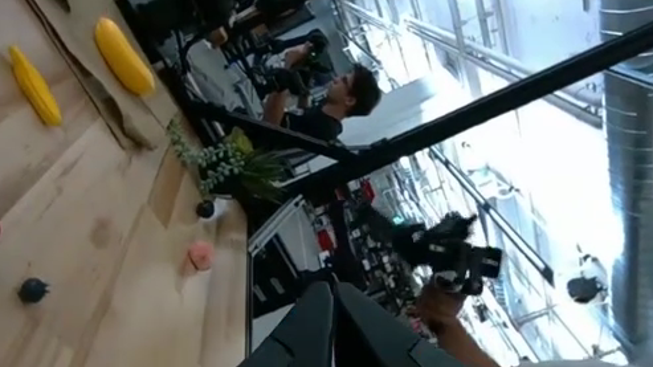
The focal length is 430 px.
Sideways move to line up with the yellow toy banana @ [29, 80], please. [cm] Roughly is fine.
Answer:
left 22
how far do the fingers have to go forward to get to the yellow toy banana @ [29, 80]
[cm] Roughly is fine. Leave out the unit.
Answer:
26
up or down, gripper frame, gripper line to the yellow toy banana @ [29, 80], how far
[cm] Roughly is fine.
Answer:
up 5
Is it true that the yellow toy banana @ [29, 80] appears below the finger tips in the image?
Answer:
no
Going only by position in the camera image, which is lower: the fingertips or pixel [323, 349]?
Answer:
pixel [323, 349]
